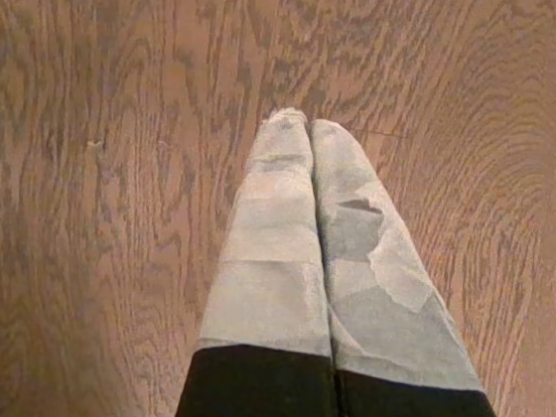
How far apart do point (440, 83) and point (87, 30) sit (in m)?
0.301

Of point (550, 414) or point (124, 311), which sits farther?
point (550, 414)

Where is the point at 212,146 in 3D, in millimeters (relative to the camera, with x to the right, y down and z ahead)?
(-56, -53, 539)

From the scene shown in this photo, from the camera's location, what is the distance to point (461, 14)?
0.540m

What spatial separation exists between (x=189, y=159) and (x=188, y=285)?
10.9cm

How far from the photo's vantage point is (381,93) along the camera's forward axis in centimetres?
54.4

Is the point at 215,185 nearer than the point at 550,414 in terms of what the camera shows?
Yes

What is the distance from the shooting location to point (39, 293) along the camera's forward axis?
545 millimetres

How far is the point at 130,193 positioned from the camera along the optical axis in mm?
539

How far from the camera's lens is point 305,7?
529 millimetres

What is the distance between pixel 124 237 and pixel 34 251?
3.09 inches

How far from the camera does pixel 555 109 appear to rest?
56.0cm

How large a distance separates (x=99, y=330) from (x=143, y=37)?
0.833ft

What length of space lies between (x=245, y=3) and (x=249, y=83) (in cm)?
6.7

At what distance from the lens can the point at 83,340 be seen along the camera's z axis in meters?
0.554

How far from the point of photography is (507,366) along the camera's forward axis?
0.591 m

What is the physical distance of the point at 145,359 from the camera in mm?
561

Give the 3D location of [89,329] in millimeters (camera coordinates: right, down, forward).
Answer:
(-164, 104, 553)

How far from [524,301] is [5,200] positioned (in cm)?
46.1

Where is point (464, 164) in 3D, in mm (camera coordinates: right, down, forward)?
(159, -39, 560)
